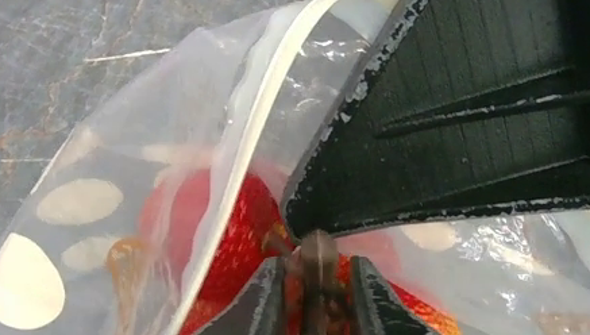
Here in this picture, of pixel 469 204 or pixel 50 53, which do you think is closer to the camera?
pixel 469 204

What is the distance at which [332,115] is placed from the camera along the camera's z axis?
0.139 metres

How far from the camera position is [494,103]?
0.398 ft

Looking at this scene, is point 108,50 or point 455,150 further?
point 108,50

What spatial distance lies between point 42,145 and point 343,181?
29.4cm

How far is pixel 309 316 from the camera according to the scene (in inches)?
5.11

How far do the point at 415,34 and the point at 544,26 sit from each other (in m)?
0.026

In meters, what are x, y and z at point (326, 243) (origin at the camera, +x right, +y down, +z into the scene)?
(0.008, 0.019, 0.142)

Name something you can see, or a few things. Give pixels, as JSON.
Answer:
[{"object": "zipper", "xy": [265, 76]}]

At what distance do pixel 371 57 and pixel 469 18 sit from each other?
21 millimetres

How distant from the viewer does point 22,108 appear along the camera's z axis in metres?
0.387

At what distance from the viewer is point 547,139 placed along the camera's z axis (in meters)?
0.123

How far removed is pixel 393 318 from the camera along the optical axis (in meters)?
0.102

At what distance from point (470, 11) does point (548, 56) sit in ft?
0.061

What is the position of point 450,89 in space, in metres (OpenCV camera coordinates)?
(0.033, -0.017, 0.124)

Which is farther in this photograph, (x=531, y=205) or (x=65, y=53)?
(x=65, y=53)

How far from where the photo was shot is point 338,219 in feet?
0.467

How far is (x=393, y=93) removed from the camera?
12.7cm
